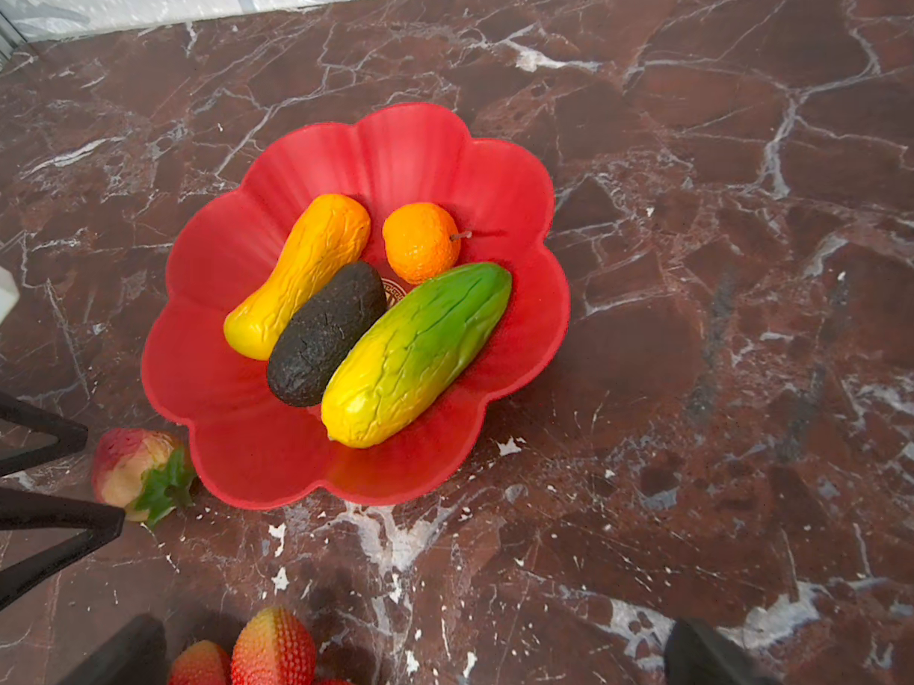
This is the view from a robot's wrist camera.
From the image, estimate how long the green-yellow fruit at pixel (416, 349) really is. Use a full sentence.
Taking its longest dimension, the green-yellow fruit at pixel (416, 349) measures about 124 mm.

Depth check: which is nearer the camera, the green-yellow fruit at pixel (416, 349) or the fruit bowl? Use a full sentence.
Measured from the camera, the closer of the green-yellow fruit at pixel (416, 349) and the fruit bowl is the green-yellow fruit.

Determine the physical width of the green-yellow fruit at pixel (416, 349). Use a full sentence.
A gripper closing on the green-yellow fruit at pixel (416, 349) needs an opening of about 49 mm.

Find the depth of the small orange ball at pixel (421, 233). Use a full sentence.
The camera sees the small orange ball at pixel (421, 233) at a depth of 297 mm.

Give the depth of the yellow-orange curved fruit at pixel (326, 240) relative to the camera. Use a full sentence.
The distance from the camera to the yellow-orange curved fruit at pixel (326, 240) comes out to 320 mm.

